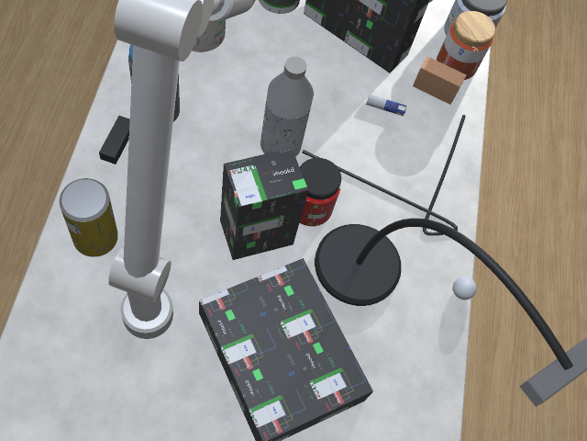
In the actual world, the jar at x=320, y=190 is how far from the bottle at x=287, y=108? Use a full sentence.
The jar at x=320, y=190 and the bottle at x=287, y=108 sit about 12.6 cm from each other.

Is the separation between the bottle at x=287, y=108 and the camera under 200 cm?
yes

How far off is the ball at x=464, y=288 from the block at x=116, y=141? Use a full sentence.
The block at x=116, y=141 and the ball at x=464, y=288 are 57.1 cm apart.

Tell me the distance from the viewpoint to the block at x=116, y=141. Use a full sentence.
Along the camera's viewing axis, the block at x=116, y=141 is 109.9 cm out.

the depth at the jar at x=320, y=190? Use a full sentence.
The jar at x=320, y=190 appears at a camera distance of 101.0 cm.

